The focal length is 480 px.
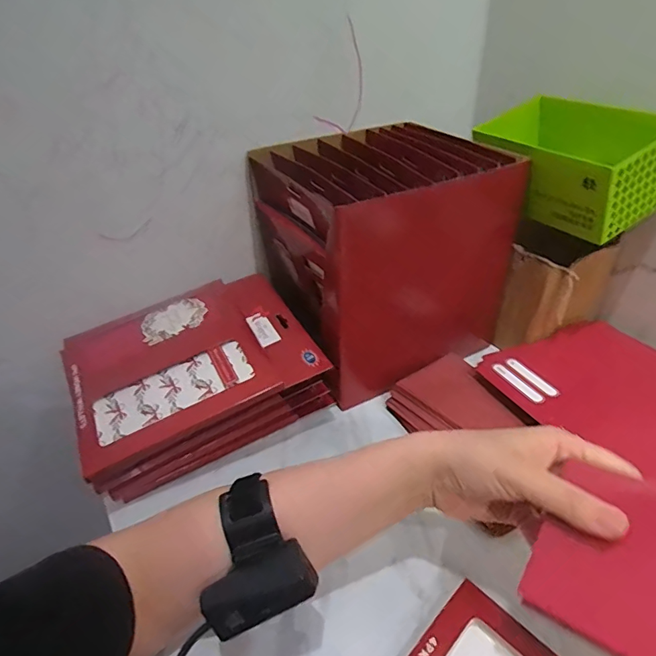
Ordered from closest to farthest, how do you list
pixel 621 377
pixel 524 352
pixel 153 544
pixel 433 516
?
pixel 153 544
pixel 433 516
pixel 621 377
pixel 524 352

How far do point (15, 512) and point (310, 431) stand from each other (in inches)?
16.27

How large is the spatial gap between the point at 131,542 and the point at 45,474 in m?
0.368

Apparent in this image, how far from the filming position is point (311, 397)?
517mm

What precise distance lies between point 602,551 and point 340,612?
0.199 metres

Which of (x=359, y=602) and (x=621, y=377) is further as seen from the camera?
(x=621, y=377)

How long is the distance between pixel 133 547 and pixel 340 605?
0.164 metres

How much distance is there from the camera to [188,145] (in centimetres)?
52.0

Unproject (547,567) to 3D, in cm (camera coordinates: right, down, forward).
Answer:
(12.8, 13.9, 28.0)

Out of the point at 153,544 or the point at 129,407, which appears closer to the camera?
the point at 153,544

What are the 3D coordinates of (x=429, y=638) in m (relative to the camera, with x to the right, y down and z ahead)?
(0.071, 0.217, 0.336)

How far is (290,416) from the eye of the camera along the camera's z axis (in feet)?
1.702

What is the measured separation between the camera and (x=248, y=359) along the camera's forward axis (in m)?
0.478

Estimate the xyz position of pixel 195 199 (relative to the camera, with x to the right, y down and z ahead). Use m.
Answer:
(-0.150, -0.145, 0.544)

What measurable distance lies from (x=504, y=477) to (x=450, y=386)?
0.246m

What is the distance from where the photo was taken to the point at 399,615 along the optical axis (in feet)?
1.215

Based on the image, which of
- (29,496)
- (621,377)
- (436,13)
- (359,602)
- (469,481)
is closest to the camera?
(469,481)

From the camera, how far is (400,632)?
36.0 centimetres

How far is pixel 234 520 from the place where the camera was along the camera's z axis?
325mm

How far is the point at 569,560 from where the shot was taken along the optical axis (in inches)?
10.92

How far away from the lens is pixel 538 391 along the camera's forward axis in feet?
1.637

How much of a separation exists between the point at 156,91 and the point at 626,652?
1.870 ft

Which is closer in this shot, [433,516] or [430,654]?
[430,654]
